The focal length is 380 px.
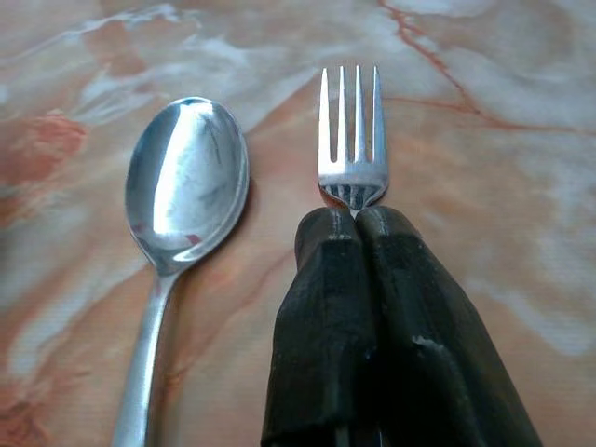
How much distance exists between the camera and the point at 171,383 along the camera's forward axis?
98 millimetres

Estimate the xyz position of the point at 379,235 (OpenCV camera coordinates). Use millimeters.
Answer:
(19, 3, 89)

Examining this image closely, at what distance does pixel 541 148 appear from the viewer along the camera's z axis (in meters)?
0.129

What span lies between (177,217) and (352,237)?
0.173 ft

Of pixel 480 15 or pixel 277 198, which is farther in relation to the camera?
pixel 480 15

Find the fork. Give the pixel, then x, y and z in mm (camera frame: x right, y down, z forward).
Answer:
(353,174), at (19, -17, 131)

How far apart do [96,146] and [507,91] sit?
16.7 cm

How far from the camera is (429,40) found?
6.75 inches

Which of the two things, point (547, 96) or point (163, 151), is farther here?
point (547, 96)

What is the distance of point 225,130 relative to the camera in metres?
0.126

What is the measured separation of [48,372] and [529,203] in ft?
0.486

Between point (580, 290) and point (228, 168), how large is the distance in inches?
4.17

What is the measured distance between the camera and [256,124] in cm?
15.0

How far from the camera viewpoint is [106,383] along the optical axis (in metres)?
0.099

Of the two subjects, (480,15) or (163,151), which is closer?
(163,151)

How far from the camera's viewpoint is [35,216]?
0.445 ft

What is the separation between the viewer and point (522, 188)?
0.396ft

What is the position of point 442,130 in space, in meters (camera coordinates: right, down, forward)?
(0.053, -0.034, 0.138)
